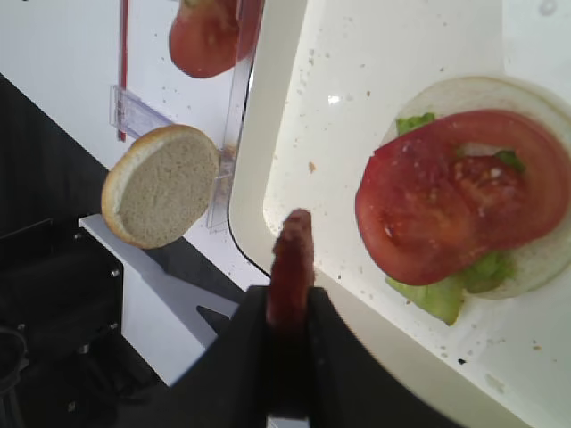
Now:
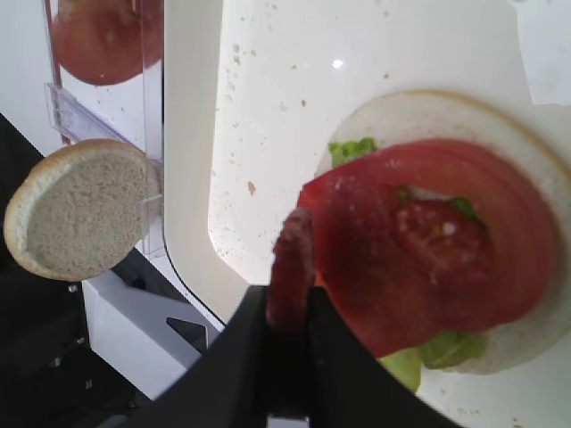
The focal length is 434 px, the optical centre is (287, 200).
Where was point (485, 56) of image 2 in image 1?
[520, 53]
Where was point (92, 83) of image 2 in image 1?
[191, 75]
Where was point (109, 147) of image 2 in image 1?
[191, 131]
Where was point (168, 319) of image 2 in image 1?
[198, 307]
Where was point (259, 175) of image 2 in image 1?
[319, 155]
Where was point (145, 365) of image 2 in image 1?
[172, 352]
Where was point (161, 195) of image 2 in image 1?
[229, 175]
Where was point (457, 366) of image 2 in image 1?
[492, 290]
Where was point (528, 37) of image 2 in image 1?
[552, 39]
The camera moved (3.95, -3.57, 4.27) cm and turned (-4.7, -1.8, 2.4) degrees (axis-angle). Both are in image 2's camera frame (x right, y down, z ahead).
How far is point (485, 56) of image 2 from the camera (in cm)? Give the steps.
Same point in image 1: (520, 53)
Lens distortion: small
Without the rotation = (520, 53) rotated by (4.7, 1.8, -2.4) degrees = (539, -2)
Shift in y = -2 - 56 = -58 px
Pixels from centre = -2 - 200 = -202 px
Depth = (focal length * move down - pixels from centre * move ahead) / shift = (434 * (-3.57) - (-202) * 4.27) / (-58) = (-1549.38 - (-862.54)) / (-58) = -686.84 / (-58) = 11.8 cm
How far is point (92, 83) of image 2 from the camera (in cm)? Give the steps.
Same point in image 1: (191, 75)
Lens distortion: small
Without the rotation = (191, 75) rotated by (4.7, 1.8, -2.4) degrees = (197, 40)
Shift in x = 197 - 92 = 105 px
Pixels from centre = 197 - 287 = -90 px
Depth = (focal length * move right - pixels from centre * move ahead) / shift = (434 * 3.95 - (-90) * 4.27) / 105 = (1714.3 - (-384.3)) / 105 = 2098.6 / 105 = 20.0 cm
